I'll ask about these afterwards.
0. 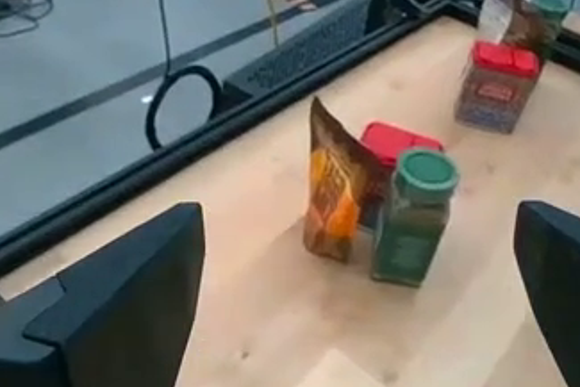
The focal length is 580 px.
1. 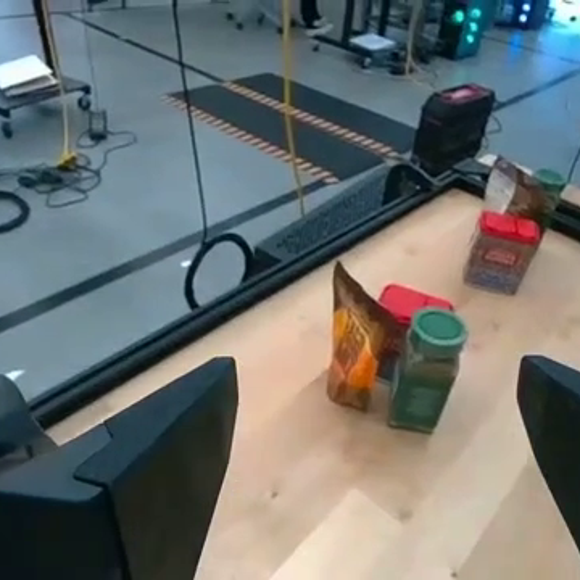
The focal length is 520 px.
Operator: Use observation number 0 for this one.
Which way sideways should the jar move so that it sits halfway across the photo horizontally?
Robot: Left.
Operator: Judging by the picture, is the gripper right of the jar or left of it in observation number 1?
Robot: Left.
